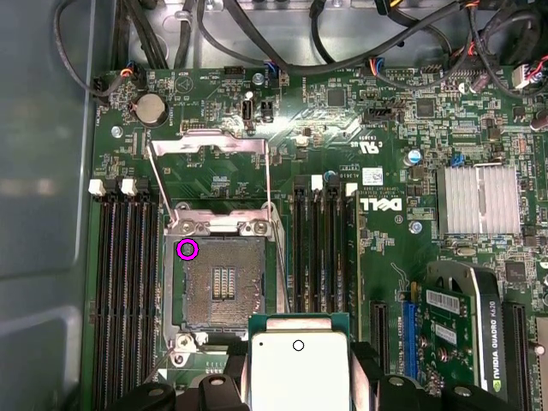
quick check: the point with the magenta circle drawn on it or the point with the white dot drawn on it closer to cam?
The point with the white dot drawn on it
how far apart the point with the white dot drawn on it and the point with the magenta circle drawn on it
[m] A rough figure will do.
0.10 metres
